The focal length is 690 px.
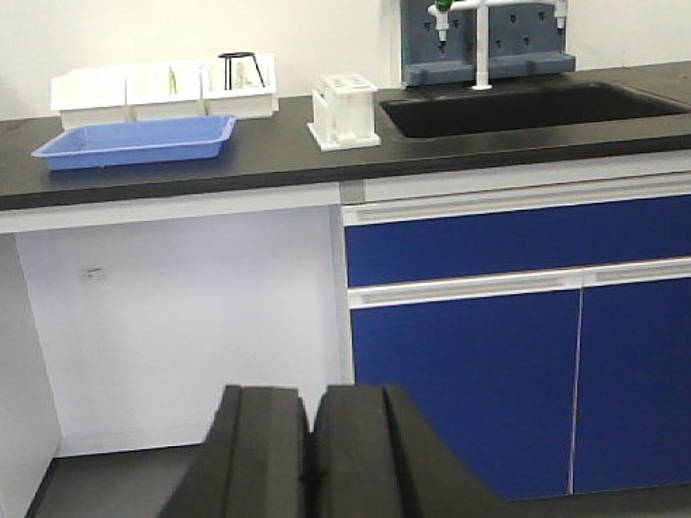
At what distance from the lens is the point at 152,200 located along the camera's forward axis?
3.447 ft

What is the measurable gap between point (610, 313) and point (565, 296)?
0.278 ft

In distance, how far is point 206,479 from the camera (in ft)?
0.287

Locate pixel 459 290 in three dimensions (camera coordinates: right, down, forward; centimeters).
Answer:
(18.8, 5.3, 116.2)

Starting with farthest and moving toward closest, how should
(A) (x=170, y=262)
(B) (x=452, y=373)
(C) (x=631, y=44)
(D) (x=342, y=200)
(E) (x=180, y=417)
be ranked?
(C) (x=631, y=44)
(E) (x=180, y=417)
(A) (x=170, y=262)
(B) (x=452, y=373)
(D) (x=342, y=200)

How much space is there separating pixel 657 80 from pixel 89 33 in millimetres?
1299

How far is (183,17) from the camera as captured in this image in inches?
64.96

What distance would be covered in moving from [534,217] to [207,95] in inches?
28.30

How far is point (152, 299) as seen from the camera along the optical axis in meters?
1.505

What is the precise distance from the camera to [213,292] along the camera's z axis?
151.0cm

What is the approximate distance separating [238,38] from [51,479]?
1.123 m

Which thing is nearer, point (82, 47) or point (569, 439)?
point (569, 439)

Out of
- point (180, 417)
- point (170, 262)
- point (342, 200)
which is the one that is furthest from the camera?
point (180, 417)

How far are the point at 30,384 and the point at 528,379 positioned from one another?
1.002 m

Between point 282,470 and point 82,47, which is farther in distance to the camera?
point 82,47

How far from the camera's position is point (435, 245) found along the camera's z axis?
1.131m

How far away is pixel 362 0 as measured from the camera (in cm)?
166.9

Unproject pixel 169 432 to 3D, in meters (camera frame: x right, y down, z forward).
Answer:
(-0.412, 0.409, 1.629)

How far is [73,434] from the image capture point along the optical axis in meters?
1.611

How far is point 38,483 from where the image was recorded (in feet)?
4.810

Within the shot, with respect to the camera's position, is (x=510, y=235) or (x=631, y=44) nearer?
(x=510, y=235)

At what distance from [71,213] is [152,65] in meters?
0.679

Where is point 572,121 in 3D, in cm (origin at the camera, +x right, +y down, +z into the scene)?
(50.9, -30.9, 159.9)
